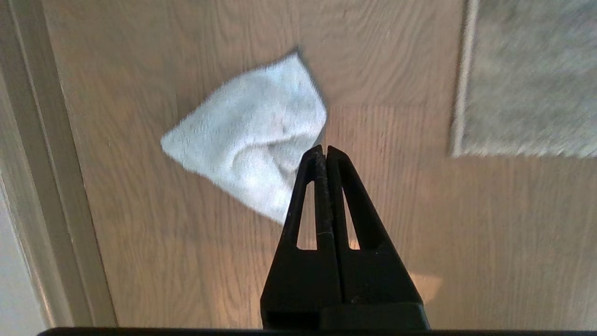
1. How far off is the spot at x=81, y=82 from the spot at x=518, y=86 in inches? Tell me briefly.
The distance is about 16.7 in.
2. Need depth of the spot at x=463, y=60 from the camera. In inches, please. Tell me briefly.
Somewhere near 11.3 in.
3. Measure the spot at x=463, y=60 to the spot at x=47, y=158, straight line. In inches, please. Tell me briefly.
Best guess: 16.0 in.
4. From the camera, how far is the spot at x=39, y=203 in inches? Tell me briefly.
Estimated at 11.1 in.
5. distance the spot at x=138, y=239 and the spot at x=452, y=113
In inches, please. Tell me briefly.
Around 14.6 in, point to point.
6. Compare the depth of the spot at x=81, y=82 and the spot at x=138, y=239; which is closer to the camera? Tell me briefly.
Should be the spot at x=81, y=82.
